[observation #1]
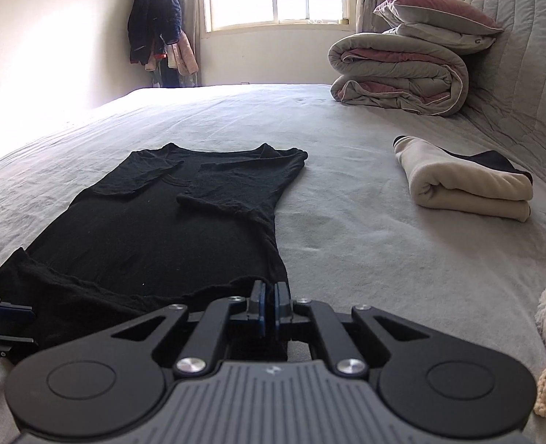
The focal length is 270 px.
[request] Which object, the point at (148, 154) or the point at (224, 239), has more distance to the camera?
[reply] the point at (148, 154)
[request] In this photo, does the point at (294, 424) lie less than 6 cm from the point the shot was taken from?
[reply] yes
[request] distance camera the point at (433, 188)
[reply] ~30.0 cm
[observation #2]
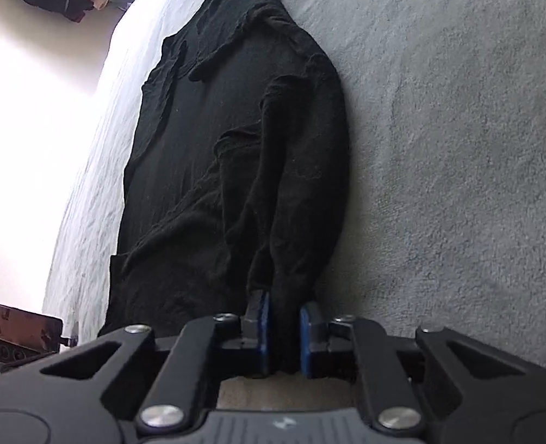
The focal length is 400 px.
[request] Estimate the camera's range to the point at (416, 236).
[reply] ~12.7 cm
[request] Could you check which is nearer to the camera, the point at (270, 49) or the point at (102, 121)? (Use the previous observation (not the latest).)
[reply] the point at (102, 121)
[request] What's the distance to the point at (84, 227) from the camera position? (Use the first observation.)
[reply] ~29.8 cm
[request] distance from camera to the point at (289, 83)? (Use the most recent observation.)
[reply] ~17.2 cm
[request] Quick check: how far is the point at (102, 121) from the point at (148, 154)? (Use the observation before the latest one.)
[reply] ~71.5 cm
